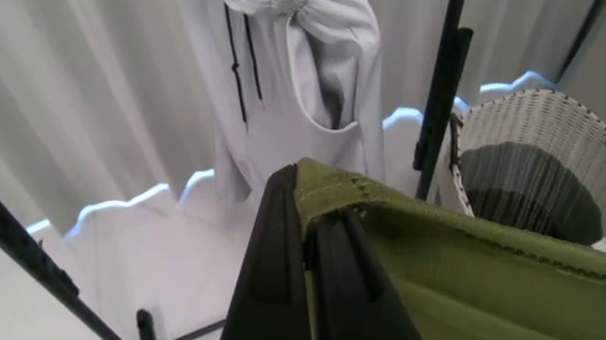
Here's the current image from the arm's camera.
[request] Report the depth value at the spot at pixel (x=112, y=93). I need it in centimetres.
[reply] I'd estimate 111.8 cm.
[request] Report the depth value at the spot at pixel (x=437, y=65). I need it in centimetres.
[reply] I'd estimate 68.3 cm.
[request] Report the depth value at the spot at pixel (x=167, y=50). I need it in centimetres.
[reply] I'd estimate 109.8 cm.
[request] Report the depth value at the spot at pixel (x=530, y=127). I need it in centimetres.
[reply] I'd estimate 106.7 cm.
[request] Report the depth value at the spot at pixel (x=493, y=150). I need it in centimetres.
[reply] I'd estimate 110.0 cm.
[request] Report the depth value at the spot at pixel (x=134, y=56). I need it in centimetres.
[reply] I'd estimate 106.9 cm.
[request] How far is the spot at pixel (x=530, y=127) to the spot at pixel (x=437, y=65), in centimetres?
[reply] They're about 52.2 cm apart.
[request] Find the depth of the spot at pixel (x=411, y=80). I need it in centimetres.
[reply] Somewhere near 155.0 cm.
